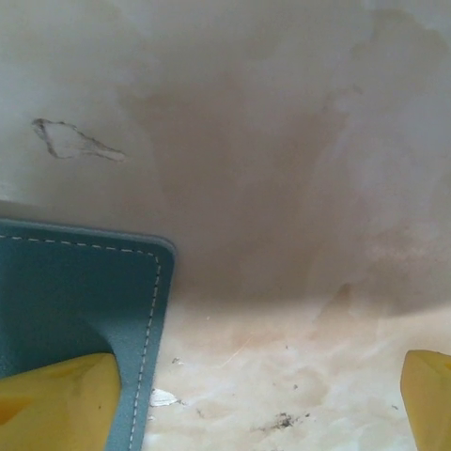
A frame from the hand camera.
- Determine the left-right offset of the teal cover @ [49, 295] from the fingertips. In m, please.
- 0.047 m to the left.
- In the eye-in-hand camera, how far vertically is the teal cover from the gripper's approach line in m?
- 0.024 m up.
